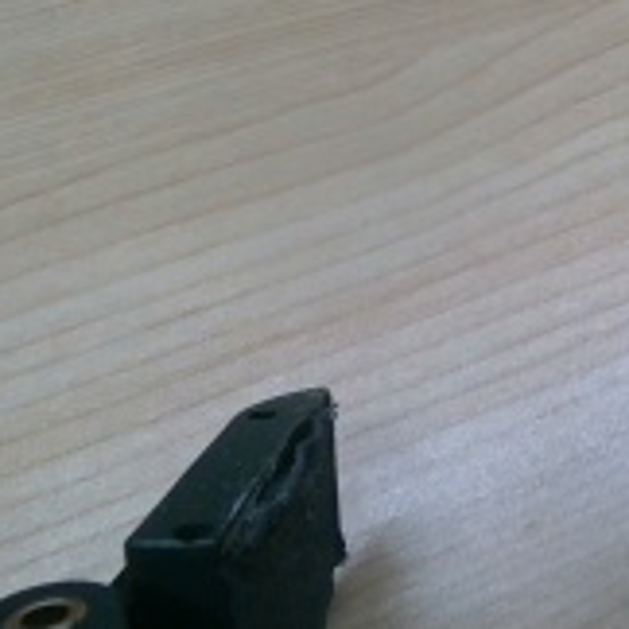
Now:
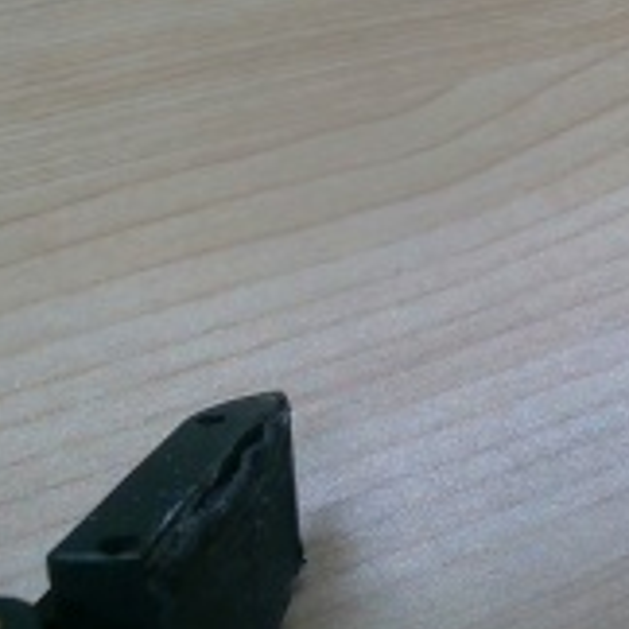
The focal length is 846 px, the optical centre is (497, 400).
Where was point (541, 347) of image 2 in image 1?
[495, 283]
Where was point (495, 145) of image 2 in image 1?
[454, 109]
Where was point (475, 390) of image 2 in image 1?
[436, 322]
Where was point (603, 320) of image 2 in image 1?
[552, 257]
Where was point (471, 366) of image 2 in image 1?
[432, 303]
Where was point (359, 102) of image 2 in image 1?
[330, 79]
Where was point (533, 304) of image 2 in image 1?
[489, 246]
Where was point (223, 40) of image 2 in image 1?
[207, 32]
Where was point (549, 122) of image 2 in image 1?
[504, 86]
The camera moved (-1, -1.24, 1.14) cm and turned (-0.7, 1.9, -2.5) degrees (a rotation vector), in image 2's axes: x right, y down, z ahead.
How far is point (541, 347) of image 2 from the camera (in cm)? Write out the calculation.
Same point in image 1: (495, 283)
Lens distortion: small
Corrected for the turn = (495, 283) rotated by (0.7, -1.9, 2.5) degrees = (472, 272)
Shift in y = 272 - 347 = -75 px
Pixels from centre = 272 - 400 = -128 px
Depth = (focal length * move down - pixels from centre * move ahead) / shift = (846 * (-1.24) - (-128) * 1.14) / (-75) = (-1049.04 - (-145.92)) / (-75) = -903.12 / (-75) = 12.0 cm
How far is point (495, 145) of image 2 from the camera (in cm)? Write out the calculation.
Same point in image 1: (454, 109)
Lens distortion: small
Corrected for the turn = (454, 109) rotated by (0.7, -1.9, 2.5) degrees = (439, 95)
Shift in x = 439 - 495 = -56 px
Pixels from centre = 439 - 497 = -58 px
Depth = (focal length * move right - pixels from centre * move ahead) / shift = (846 * (-1) - (-58) * 1.14) / (-56) = (-846 - (-66.12)) / (-56) = -779.88 / (-56) = 13.9 cm
